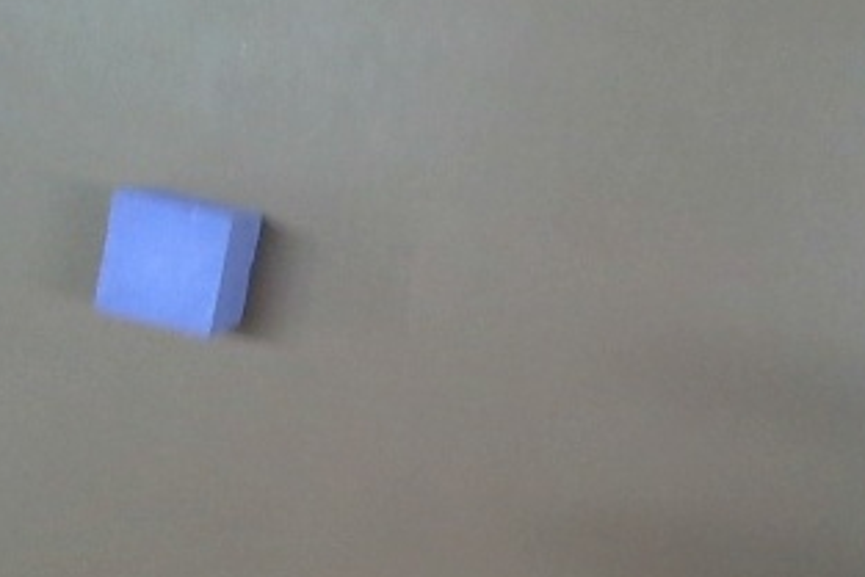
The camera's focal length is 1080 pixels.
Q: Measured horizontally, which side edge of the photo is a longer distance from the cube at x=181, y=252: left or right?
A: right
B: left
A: A: right
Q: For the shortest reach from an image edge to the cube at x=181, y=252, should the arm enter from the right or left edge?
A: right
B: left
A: B: left
